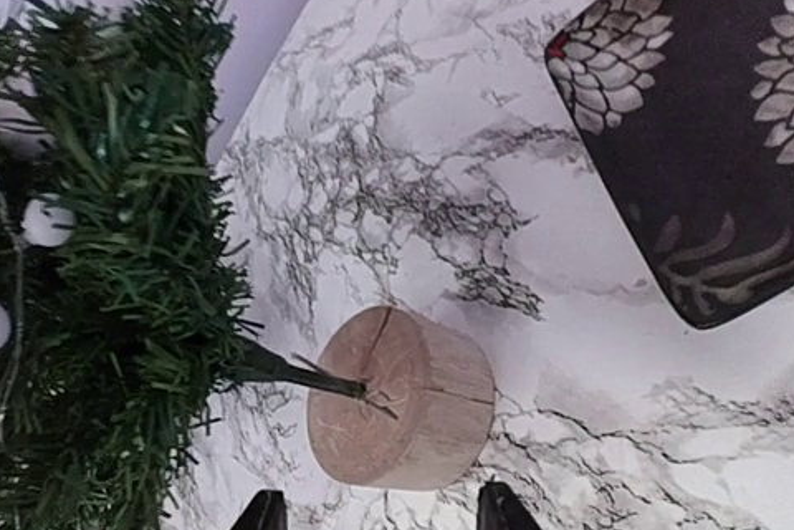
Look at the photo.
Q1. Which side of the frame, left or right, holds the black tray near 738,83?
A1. Right.

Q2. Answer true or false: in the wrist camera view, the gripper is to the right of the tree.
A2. True.

